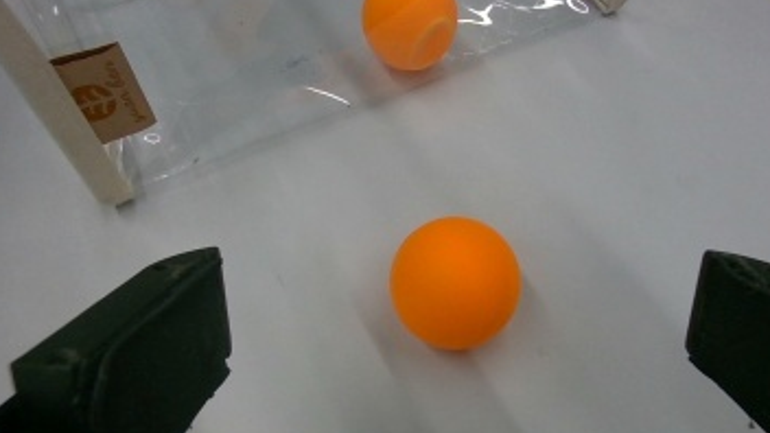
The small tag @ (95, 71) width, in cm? 1.7 centimeters
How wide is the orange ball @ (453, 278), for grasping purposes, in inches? 1.5 inches
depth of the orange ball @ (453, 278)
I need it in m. 0.131 meters
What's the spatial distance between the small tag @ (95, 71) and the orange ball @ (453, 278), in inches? 4.6 inches
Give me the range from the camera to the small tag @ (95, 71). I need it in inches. 5.3 inches
